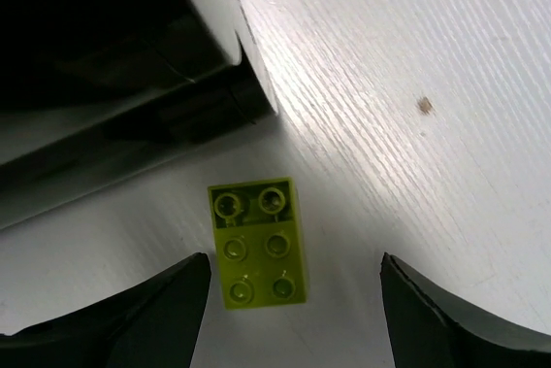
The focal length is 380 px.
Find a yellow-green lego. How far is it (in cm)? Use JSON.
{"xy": [260, 243], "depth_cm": 13.7}
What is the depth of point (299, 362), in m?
0.165
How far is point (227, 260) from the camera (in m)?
0.137
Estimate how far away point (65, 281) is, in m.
0.165
